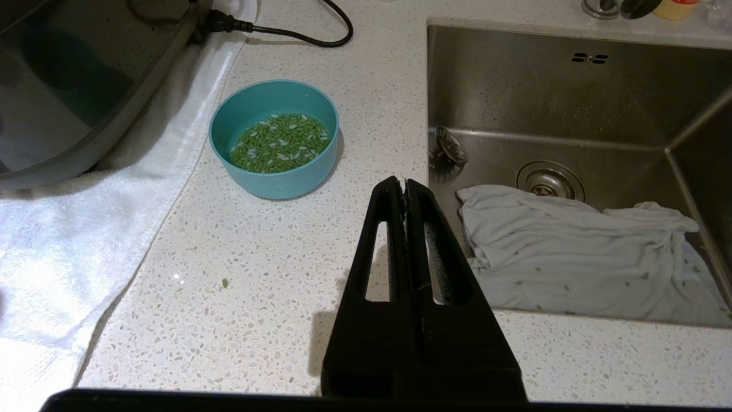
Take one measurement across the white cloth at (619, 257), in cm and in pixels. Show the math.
True size ≈ 36.5 cm
Endpoints: (469, 243), (705, 265)
Apparent size = √((705 - 469)² + (265 - 243)²) = 237 px
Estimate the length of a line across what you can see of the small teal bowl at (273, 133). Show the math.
True size ≈ 11.4 cm
Endpoints: (273, 80), (273, 199)
Apparent size = 199 - 80 = 119 px
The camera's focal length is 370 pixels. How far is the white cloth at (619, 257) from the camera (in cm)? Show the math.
Distance = focal length · true size / apparent size = 370 · 36.5 / 237 = 57.0 cm
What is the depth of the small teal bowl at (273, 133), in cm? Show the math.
Distance = focal length · true size / apparent size = 370 · 11.4 / 119 = 35.4 cm
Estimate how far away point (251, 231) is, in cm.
33.3
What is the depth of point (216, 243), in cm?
32.6
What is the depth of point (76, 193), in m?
0.34
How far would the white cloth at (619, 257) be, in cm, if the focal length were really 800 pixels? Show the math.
Distance = focal length · true size / apparent size = 800 · 36.5 / 237 = 123.2 cm
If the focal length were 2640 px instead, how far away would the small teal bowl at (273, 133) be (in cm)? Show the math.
Distance = focal length · true size / apparent size = 2640 · 11.4 / 119 = 252.9 cm
